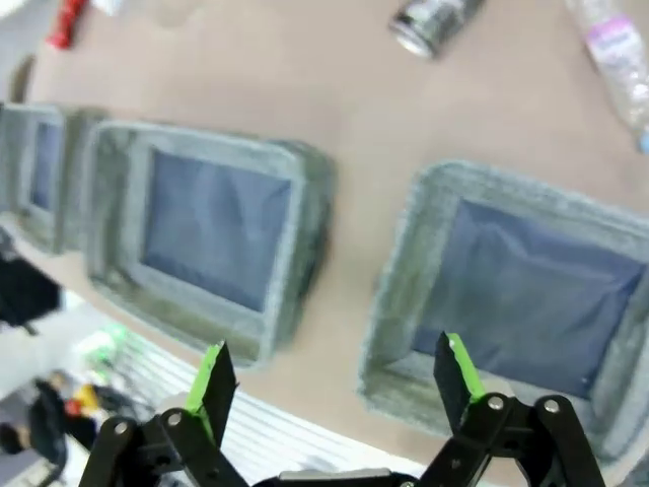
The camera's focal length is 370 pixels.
Input: Is it the point at (320, 342) or the point at (432, 250) that's farther from the camera?
(a) the point at (320, 342)
(b) the point at (432, 250)
Output: a
Input: Give me the range from the camera to the point at (265, 198).
(a) 39.3 cm
(b) 58.8 cm
Output: a
Input: Find the depth of the point at (419, 353).
(a) 9.5 cm
(b) 18.5 cm
(c) 35.9 cm
Output: c
Input: Tell me how far into the scene the point at (277, 434) sits, measured from the camera.
(a) 32.8 cm
(b) 121.7 cm
(c) 17.0 cm
(d) 63.2 cm
Output: d
Input: Which is nearer to the camera, would you say: the point at (530, 155) or the point at (137, 290)?
(a) the point at (530, 155)
(b) the point at (137, 290)
Output: a
Input: Find the distance between the point at (137, 290) and the point at (530, 155).
(a) 48.9 cm
(b) 73.6 cm
(c) 32.5 cm
(d) 21.6 cm
Output: a
Input: From the point at (432, 250), how far is the point at (320, 342)?
(a) 11.0 cm
(b) 16.0 cm
Output: b
